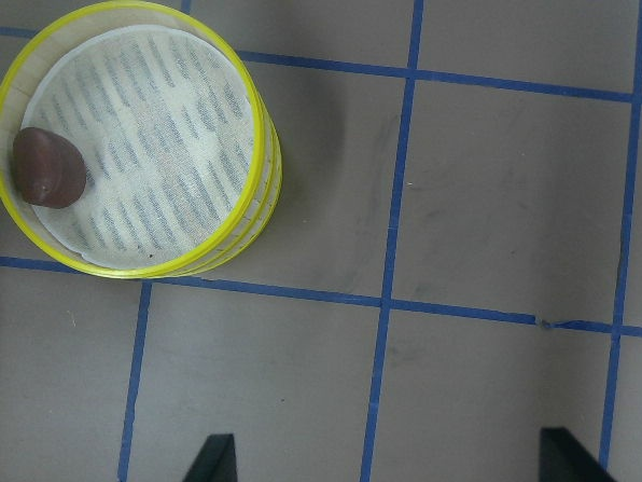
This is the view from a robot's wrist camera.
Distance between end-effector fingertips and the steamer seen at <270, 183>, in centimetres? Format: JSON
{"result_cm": 33.4}
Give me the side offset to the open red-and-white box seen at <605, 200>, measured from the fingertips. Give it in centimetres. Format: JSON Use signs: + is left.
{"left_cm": null}
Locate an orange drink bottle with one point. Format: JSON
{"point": null}
